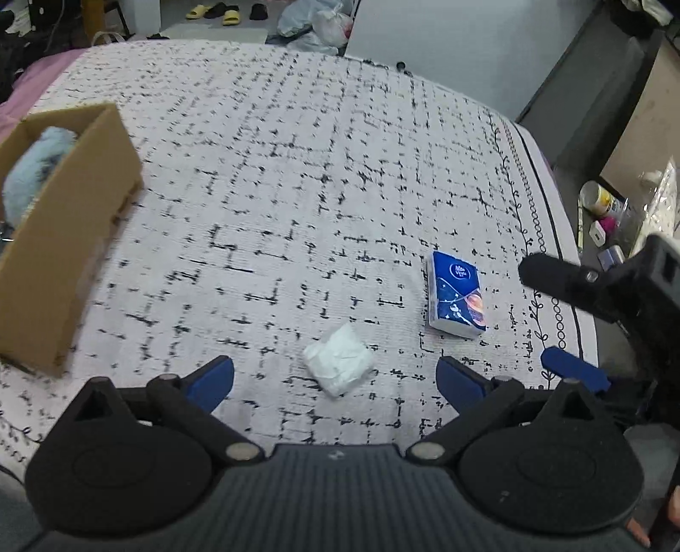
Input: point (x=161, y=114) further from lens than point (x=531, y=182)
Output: No
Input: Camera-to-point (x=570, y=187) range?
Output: Roughly 493 mm
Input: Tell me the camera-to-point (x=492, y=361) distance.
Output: Roughly 255 mm
